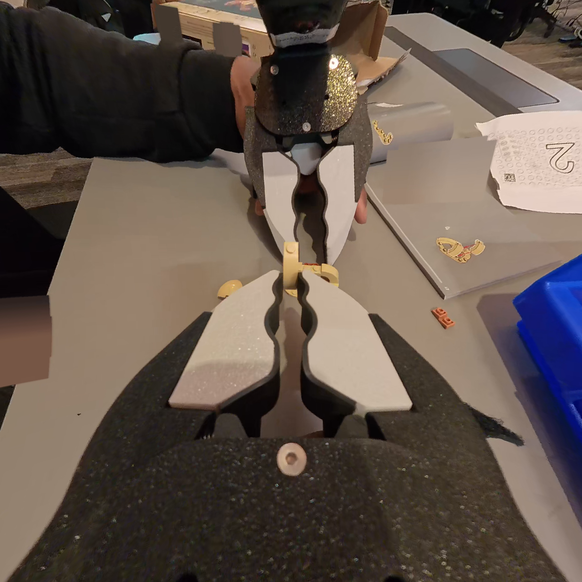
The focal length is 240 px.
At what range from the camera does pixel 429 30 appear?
575mm

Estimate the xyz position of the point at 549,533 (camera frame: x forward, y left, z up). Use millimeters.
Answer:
(129, -136, -128)

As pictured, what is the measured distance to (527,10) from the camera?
1.815m

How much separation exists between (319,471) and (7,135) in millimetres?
440

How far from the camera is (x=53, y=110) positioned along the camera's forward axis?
266 mm

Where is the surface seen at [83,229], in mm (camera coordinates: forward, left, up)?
(246, 209, 63)

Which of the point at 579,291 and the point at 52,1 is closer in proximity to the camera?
the point at 579,291

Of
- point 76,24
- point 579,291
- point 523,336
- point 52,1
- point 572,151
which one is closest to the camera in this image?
point 579,291

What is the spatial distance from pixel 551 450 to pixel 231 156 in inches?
15.47

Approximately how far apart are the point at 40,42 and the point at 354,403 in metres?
0.415

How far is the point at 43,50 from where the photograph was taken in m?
0.241

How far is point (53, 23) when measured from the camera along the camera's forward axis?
0.237m

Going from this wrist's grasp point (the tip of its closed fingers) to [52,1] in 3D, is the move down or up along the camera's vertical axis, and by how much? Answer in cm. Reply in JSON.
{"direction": "up", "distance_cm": 42.7}

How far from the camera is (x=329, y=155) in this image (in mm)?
182

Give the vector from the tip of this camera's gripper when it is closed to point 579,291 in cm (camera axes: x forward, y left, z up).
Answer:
(0.8, -17.9, -1.0)

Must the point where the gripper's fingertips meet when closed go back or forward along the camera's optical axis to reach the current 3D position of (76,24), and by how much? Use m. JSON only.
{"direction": "forward", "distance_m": 0.098}

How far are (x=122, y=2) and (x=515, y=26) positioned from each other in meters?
2.853

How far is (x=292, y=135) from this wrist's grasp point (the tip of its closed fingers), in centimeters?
11.0

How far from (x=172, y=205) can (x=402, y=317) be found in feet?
0.835

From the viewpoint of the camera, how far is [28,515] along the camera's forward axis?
13.3 cm

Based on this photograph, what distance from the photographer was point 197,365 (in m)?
0.074

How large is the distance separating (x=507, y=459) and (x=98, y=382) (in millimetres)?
267

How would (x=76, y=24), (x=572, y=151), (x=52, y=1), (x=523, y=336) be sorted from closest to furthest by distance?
(x=523, y=336)
(x=76, y=24)
(x=572, y=151)
(x=52, y=1)

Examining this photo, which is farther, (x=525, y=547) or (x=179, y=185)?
(x=179, y=185)

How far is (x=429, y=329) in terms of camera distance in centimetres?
18.9

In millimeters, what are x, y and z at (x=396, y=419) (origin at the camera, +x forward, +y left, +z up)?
(61, -26, -32)

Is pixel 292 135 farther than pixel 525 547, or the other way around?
pixel 292 135
